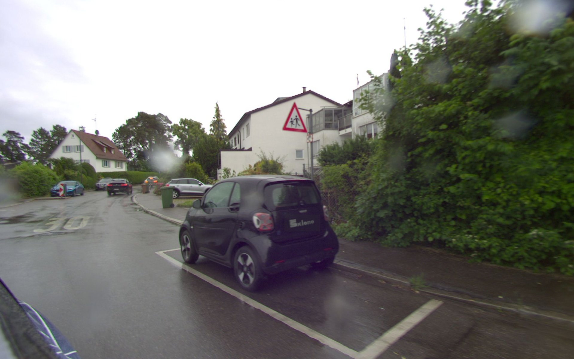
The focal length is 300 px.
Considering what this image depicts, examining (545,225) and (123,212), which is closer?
(545,225)

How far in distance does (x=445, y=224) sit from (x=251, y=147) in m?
24.7

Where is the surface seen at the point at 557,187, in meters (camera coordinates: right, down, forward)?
(3.79, 0.12, 4.12)

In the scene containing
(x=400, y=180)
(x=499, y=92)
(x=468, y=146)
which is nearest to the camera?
(x=499, y=92)

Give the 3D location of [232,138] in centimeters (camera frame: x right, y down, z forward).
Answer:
(-677, -527, 4045)

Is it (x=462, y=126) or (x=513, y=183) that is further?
(x=462, y=126)

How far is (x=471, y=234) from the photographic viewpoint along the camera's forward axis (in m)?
5.18

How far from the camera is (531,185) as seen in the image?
14.4 ft

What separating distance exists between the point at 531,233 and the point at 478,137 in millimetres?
1598

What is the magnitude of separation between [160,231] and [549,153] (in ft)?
48.3

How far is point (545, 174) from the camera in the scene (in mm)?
4285

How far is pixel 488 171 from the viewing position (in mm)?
4754

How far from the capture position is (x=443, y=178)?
5.51 meters

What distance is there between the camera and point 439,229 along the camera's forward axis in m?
5.39

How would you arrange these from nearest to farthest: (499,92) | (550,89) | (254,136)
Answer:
(550,89) < (499,92) < (254,136)

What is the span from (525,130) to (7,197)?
30.7 m

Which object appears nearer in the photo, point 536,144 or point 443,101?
point 536,144

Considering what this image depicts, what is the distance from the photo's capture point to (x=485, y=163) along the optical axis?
15.9 feet

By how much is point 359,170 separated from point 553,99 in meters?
3.69

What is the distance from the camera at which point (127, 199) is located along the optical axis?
86.1 feet

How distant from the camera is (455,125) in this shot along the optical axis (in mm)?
5399

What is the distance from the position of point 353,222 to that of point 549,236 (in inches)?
138

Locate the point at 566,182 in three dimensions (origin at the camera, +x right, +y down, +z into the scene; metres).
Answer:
(3.92, 0.06, 4.11)
